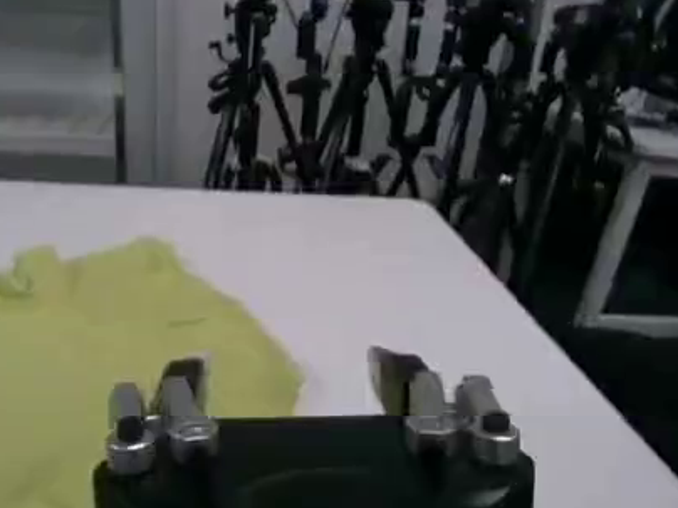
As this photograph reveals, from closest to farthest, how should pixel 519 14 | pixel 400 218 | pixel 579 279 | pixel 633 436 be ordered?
pixel 633 436 < pixel 400 218 < pixel 519 14 < pixel 579 279

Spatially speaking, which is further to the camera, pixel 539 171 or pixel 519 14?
pixel 539 171

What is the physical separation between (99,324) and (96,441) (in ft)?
0.421

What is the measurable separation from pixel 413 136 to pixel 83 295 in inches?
46.88

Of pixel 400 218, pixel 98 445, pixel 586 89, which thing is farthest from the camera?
pixel 586 89

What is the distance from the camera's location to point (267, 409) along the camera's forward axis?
355 millimetres

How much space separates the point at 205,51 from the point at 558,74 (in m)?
0.967

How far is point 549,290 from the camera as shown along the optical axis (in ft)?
5.096

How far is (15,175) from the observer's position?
1361 mm

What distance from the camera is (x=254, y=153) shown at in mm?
1180

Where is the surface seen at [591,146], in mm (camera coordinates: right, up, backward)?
(565, 242, -1312)

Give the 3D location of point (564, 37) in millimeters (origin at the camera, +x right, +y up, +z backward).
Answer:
(552, 534, -1426)

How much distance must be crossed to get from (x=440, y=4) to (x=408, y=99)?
1.511 ft

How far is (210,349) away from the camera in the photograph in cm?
40.4

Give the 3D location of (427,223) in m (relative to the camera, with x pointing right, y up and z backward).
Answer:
(0.106, 0.037, -0.697)

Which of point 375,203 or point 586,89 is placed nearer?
point 375,203

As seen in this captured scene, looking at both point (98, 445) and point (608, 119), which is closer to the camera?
point (98, 445)

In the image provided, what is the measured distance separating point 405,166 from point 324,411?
1133 millimetres

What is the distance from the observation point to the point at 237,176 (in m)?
1.187

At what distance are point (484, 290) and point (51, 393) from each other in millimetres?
391

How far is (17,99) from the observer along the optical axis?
1.275 metres

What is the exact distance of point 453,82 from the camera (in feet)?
4.543

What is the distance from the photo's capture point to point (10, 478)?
27.7cm
